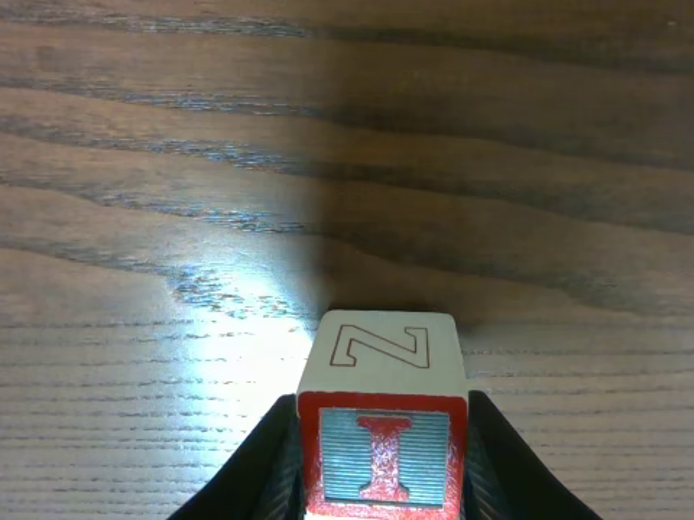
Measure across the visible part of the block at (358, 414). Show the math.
Physical size ≈ 2.9 cm
Edges: (298, 414), (466, 416)
Size in the image = √((466 - 298)² + (416 - 414)²) = 168 px
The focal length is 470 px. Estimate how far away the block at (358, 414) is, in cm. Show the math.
Depth = focal length × physical size / size in the image = 470 × 2.9 / 168 = 8.1 cm
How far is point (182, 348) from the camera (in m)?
0.11
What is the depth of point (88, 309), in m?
0.11
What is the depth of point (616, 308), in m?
0.11
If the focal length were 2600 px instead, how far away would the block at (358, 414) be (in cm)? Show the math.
Depth = focal length × physical size / size in the image = 2600 × 2.9 / 168 = 44.9 cm
